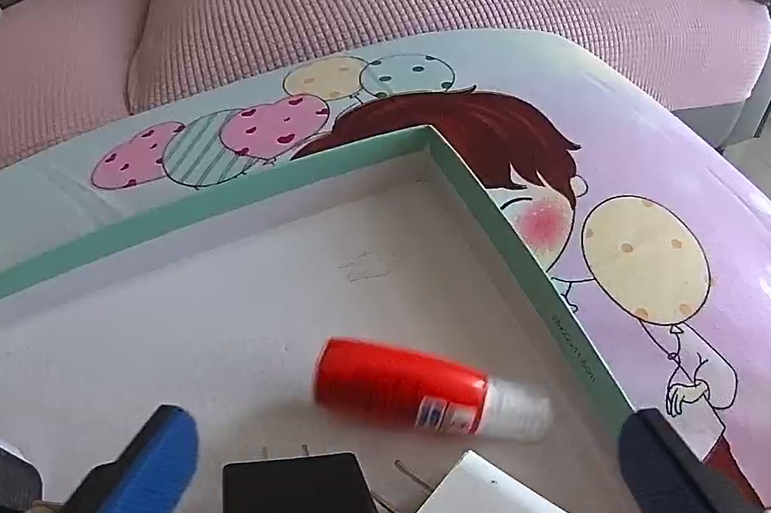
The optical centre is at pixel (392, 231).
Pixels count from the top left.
Estimate the camera-relative 3D coordinates of the red bottle. Units: metres. Axes: x right, y down, z forward. -> (-0.002, 0.038, 0.151)
